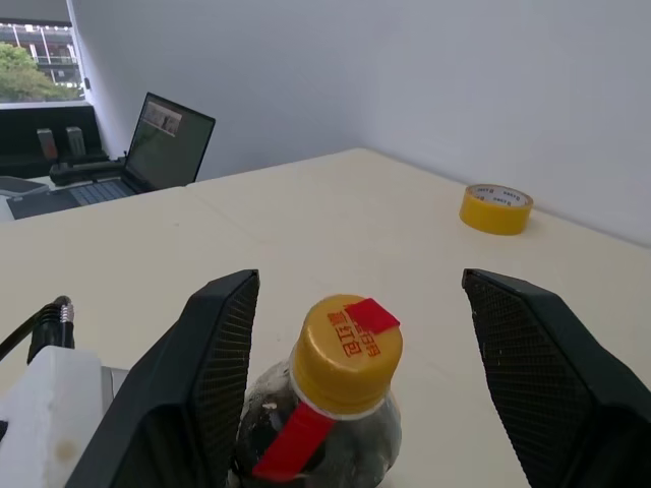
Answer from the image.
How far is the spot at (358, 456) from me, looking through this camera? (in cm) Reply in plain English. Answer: From the viewpoint of this photo, the spot at (358, 456) is 12.0 cm away.
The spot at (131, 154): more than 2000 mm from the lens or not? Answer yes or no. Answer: no
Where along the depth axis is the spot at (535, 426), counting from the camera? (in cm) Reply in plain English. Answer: From the viewpoint of this photo, the spot at (535, 426) is 7.2 cm away.
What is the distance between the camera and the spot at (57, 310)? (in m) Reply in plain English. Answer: Relative to the camera, the spot at (57, 310) sits at a depth of 0.141 m.
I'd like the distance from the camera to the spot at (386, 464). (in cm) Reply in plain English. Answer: From the lens, the spot at (386, 464) is about 12.9 cm away.
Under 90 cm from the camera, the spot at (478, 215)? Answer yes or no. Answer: yes
